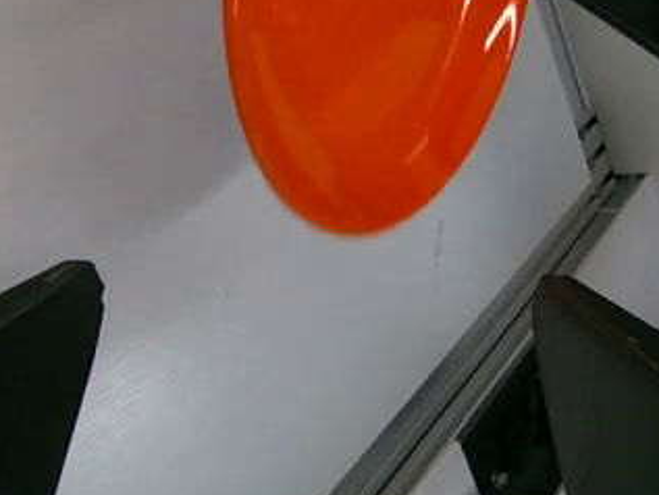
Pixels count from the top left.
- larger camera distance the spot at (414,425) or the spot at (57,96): The spot at (414,425)
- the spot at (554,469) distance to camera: 623 mm
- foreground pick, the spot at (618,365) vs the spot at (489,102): The spot at (618,365)
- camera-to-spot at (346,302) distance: 488 mm
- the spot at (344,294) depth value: 487 mm
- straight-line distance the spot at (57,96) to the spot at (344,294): 205 mm
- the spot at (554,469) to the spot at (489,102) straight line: 427 mm
